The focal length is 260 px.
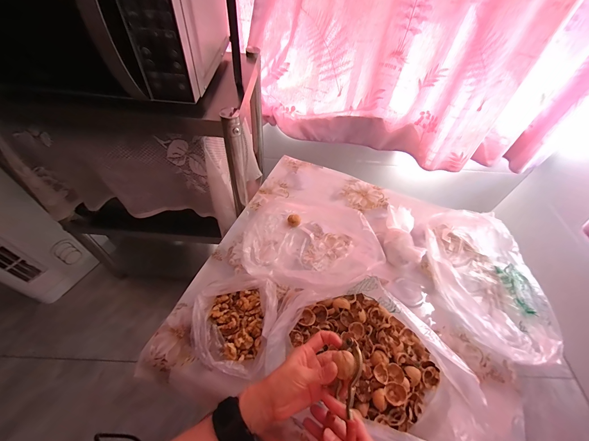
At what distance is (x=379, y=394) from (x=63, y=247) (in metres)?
1.16

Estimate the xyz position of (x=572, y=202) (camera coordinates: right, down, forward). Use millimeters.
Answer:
(1138, -75, 1076)

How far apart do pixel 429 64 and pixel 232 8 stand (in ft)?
2.25

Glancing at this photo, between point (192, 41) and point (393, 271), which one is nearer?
point (192, 41)

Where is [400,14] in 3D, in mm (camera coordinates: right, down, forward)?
(301, -583, 746)

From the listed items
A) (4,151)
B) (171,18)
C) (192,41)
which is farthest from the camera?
(4,151)

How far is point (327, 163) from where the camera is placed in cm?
139.5

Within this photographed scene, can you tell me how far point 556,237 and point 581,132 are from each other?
1.456 feet

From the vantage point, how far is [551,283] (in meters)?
1.14

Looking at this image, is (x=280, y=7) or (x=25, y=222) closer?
(x=280, y=7)

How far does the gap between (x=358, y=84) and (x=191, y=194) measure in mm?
636

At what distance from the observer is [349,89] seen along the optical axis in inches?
34.01

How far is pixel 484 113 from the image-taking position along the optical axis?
867 millimetres

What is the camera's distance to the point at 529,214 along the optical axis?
1240 mm

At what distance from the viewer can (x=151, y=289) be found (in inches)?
42.85

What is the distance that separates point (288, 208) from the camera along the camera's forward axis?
1.830 feet

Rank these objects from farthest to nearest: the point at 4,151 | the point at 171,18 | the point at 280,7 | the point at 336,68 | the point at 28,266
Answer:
the point at 28,266
the point at 336,68
the point at 280,7
the point at 4,151
the point at 171,18

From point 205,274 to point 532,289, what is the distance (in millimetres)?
670

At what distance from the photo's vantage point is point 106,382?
88.9cm

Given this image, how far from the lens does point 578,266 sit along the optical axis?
41.54 inches

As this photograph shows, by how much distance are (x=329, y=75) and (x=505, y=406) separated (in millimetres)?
902

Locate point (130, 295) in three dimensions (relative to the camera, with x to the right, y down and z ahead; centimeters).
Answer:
(-65.8, 30.4, 105.9)
